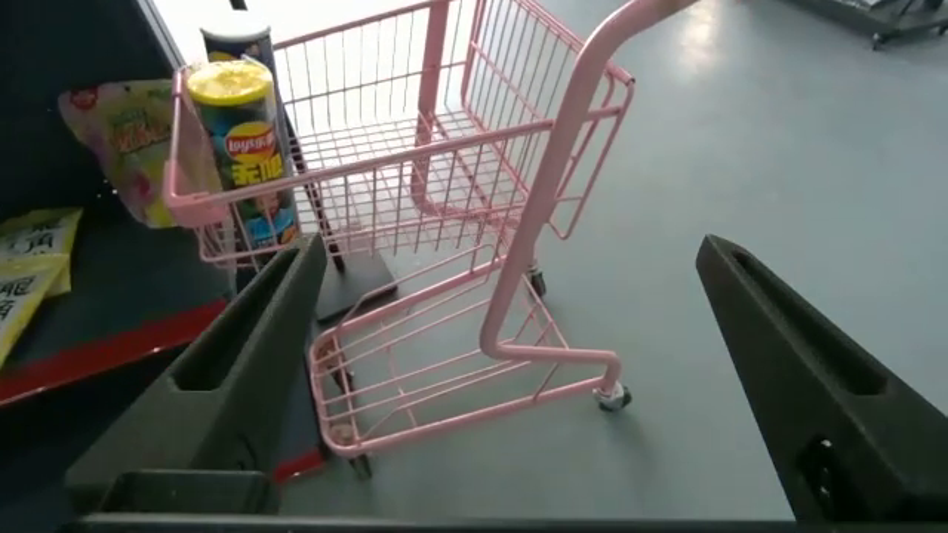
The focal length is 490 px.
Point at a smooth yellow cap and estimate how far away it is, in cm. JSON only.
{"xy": [225, 82], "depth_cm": 40.2}
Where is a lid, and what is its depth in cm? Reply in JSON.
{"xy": [234, 27], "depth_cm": 49.1}
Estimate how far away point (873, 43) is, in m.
2.172
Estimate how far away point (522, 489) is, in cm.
96.0
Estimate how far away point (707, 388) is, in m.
1.105
